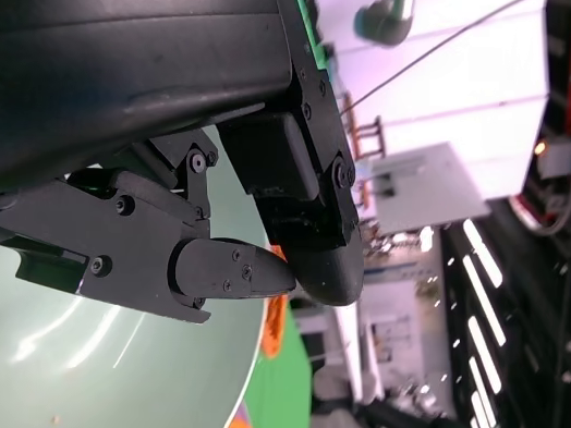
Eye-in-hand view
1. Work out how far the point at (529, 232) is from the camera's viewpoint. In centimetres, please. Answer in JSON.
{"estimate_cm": 492.4}
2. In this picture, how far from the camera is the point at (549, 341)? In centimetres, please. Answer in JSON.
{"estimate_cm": 479.3}
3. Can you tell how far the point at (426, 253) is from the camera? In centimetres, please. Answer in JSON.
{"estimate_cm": 536.2}
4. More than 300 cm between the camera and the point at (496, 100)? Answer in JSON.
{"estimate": false}
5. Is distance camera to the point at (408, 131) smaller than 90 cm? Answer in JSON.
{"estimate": false}
